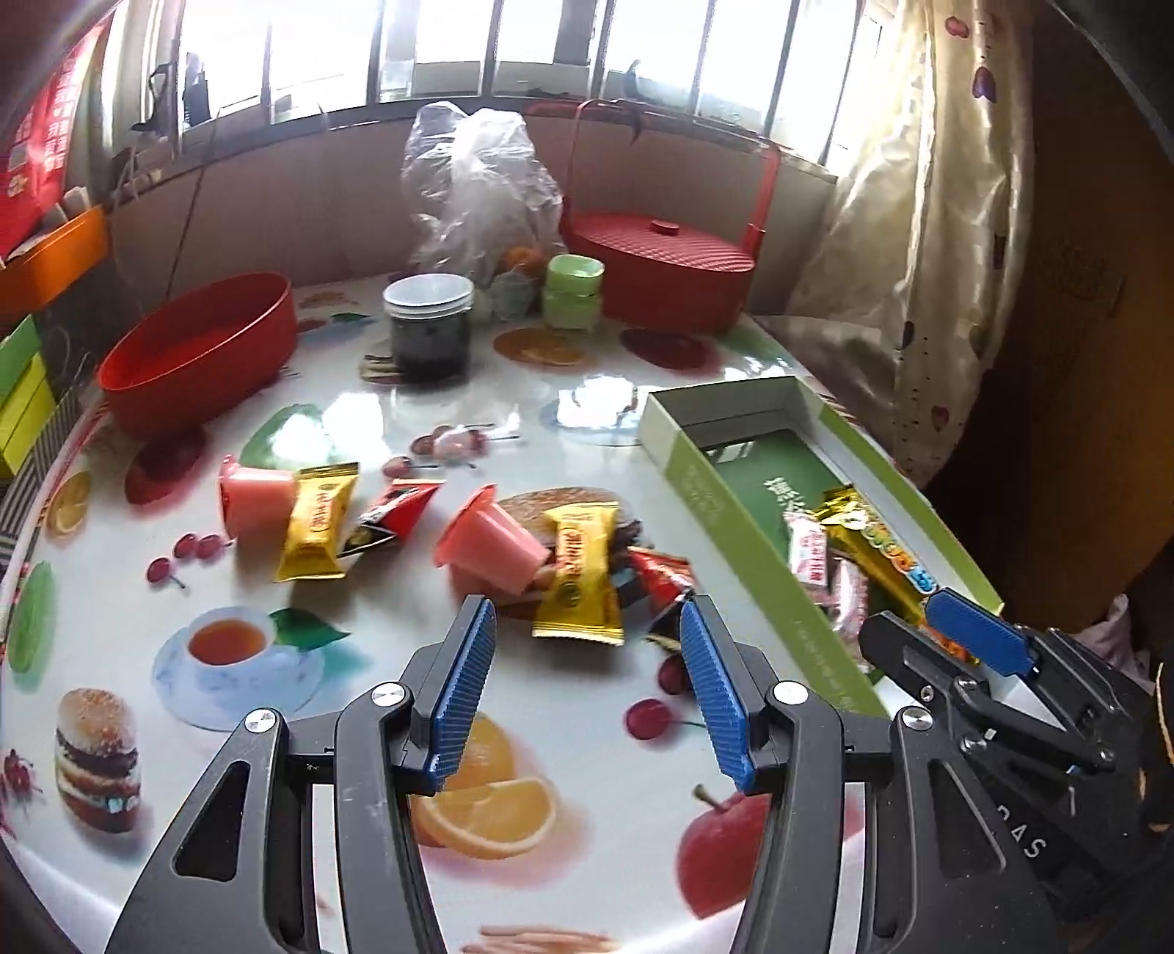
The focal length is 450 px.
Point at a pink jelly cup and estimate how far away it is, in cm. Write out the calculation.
Location: (483, 541)
Edge pixels: (454, 517), (534, 574)
Size in pixels = sqrt((534 - 454)^2 + (574 - 517)^2) = 98 px
Real size: about 4.3 cm
Depth = focal length * real size / size in pixels = 450 * 4.3 / 98 = 19.7 cm
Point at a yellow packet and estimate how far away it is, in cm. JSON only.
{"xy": [323, 488], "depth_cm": 21.7}
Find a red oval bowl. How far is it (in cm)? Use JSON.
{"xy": [242, 356], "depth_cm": 26.3}
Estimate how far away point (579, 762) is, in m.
0.161
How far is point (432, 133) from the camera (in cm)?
30.0
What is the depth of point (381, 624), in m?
0.188
